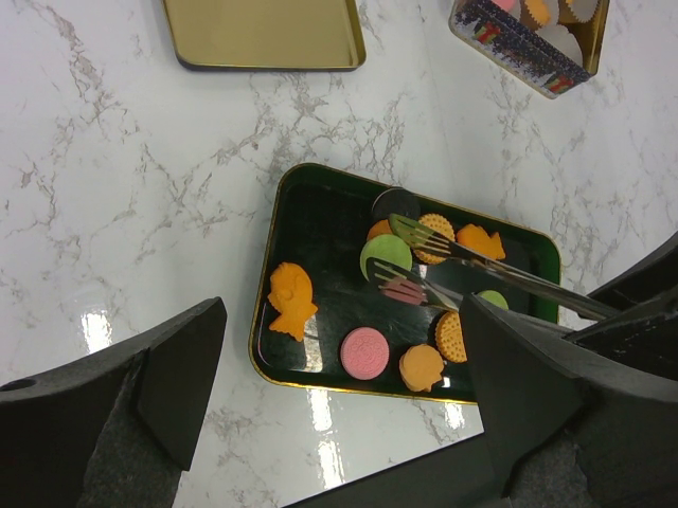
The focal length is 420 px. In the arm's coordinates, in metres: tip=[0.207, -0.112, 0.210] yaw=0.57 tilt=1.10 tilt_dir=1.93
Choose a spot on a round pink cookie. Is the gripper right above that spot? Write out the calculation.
Round pink cookie: pixel (366, 346)
Spot straight below the gripper: (255, 320)
Gap right in the image ≈ 0.098 m
Gap up in the image ≈ -0.021 m
Image right, in the arm's axes = (cos(yaw), sin(yaw)) = (cos(0.57), sin(0.57)) = (0.842, 0.540)
Image up, in the arm's axes = (-sin(yaw), cos(yaw)) = (-0.540, 0.842)
Move = gap right × image right + gap up × image up = 0.098 × (0.842, 0.540) + (-0.021) × (-0.540, 0.842) = (0.094, 0.035) m
New position = tip + move = (0.207, -0.112) + (0.094, 0.035) = (0.301, -0.077) m
Length of the move = √(0.094² + 0.035²) = 0.100 m
Lined up (within 0.02 m)? 0.100 ≥ 0.02, so no
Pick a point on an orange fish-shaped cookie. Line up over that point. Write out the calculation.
Orange fish-shaped cookie: pixel (290, 296)
Spot straight below the gripper: (255, 320)
Gap right in the image ≈ 0.029 m
Gap up in the image ≈ 0.019 m
Image right, in the arm's axes = (cos(yaw), sin(yaw)) = (cos(0.57), sin(0.57)) = (0.842, 0.540)
Image up, in the arm's axes = (-sin(yaw), cos(yaw)) = (-0.540, 0.842)
Move = gap right × image right + gap up × image up = 0.029 × (0.842, 0.540) + 0.019 × (-0.540, 0.842) = (0.014, 0.032) m
New position = tip + move = (0.207, -0.112) + (0.014, 0.032) = (0.221, -0.080) m
Length of the move = √(0.014² + 0.032²) = 0.035 m
Lined up already (within 0.02 m)? 0.035 ≥ 0.02, so no
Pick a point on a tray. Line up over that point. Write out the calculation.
Tray: pixel (225, 34)
Spot straight below the gripper: (255, 320)
Gap right in the image ≈ -0.032 m
Gap up in the image ≈ 0.244 m
Image right, in the arm's axes = (cos(yaw), sin(yaw)) = (cos(0.57), sin(0.57)) = (0.842, 0.540)
Image up, in the arm's axes = (-sin(yaw), cos(yaw)) = (-0.540, 0.842)
Move = gap right × image right + gap up × image up = -0.032 × (0.842, 0.540) + 0.244 × (-0.540, 0.842) = (-0.159, 0.188) m
New position = tip + move = (0.207, -0.112) + (-0.159, 0.188) = (0.048, 0.076) m
Length of the move = √((-0.159)² + 0.188²) = 0.246 m
Lined up already (within 0.02 m)? 0.246 ≥ 0.02, so no
